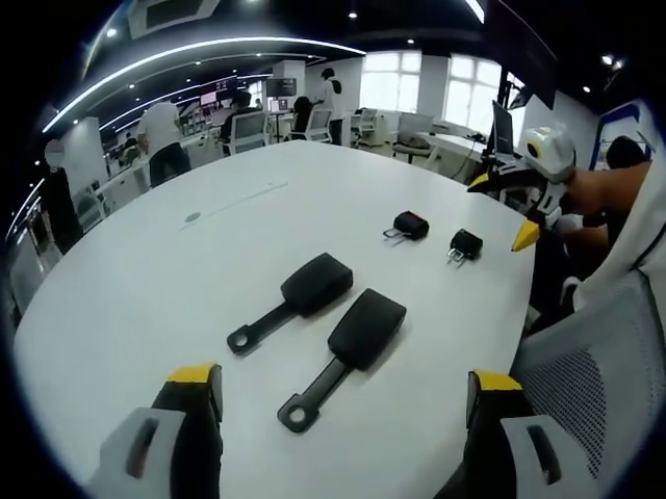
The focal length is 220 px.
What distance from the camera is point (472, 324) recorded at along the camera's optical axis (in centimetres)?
22.4

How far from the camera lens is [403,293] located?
10.18 inches

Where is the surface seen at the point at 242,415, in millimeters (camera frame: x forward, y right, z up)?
(145, -86, -130)

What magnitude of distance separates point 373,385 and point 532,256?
1.391 feet

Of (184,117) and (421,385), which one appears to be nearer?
(421,385)

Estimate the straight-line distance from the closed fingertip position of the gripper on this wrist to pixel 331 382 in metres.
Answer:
0.073

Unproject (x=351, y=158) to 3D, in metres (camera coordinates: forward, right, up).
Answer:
(0.674, 0.029, 0.358)

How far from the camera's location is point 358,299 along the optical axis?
0.702ft

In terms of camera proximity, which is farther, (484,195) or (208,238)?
(484,195)

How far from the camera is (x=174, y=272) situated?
261 millimetres

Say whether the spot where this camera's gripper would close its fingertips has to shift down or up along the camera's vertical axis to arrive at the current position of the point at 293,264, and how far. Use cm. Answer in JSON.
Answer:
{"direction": "up", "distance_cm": 6.0}

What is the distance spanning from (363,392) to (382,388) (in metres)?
0.018

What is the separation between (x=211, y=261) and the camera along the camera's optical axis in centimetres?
28.4

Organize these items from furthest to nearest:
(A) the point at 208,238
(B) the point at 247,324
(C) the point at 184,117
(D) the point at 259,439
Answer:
(C) the point at 184,117, (A) the point at 208,238, (B) the point at 247,324, (D) the point at 259,439

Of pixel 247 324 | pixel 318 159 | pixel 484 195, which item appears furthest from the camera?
pixel 318 159

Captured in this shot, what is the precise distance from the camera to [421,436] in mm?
138

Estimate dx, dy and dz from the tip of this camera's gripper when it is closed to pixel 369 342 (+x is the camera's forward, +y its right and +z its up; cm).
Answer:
(6.9, 2.1, -0.9)

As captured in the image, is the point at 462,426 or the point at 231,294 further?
the point at 231,294

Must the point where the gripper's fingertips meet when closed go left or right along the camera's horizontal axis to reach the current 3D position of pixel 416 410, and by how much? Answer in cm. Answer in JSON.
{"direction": "right", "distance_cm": 6.2}

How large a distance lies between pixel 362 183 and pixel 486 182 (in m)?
0.300

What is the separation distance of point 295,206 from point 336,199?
8.6 centimetres

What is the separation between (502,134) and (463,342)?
914 millimetres

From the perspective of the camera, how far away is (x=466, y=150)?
0.921 metres

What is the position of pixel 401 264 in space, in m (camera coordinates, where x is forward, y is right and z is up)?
(0.297, 0.081, 0.002)

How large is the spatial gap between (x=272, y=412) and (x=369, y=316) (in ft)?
0.414

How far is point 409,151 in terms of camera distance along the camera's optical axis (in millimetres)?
2378

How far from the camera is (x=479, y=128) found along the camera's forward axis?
3.045m
